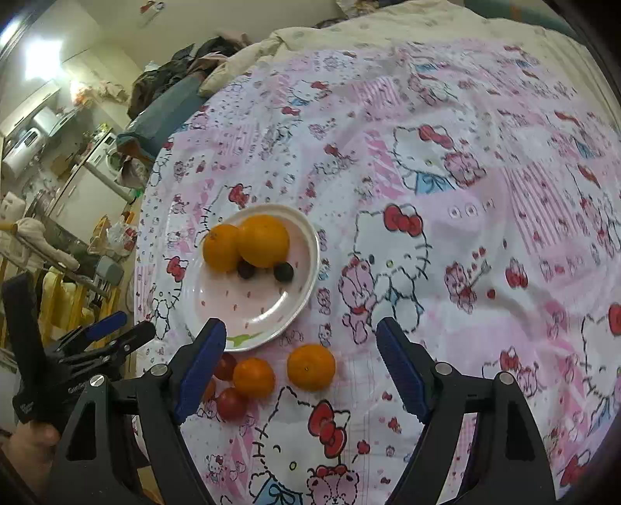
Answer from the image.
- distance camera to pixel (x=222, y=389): 236 millimeters.
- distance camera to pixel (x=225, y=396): 211 millimeters.
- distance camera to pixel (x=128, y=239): 1596 millimeters.
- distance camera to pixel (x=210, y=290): 311 millimeters.
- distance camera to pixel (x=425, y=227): 211 millimeters.
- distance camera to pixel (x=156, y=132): 445 millimeters.
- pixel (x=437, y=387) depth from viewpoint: 64 millimeters.
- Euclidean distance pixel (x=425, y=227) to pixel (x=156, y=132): 595 millimeters.
